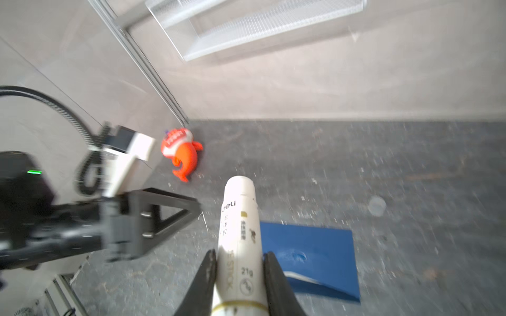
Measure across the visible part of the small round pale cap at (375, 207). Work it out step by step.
True span ≈ 4.1 cm
Edge pixels: (373, 215), (380, 196)
Span in pixels = √((380 − 373)² + (215 − 196)²) = 20 px
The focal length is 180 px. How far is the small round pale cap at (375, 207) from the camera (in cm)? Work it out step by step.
Distance = focal length × true span / span in pixels = 180 × 4.1 / 20 = 36.9 cm
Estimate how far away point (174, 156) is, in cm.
65.3
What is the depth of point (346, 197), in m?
0.395
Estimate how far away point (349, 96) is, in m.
0.500
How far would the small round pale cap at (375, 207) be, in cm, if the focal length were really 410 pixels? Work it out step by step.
Distance = focal length × true span / span in pixels = 410 × 4.1 / 20 = 84.0 cm
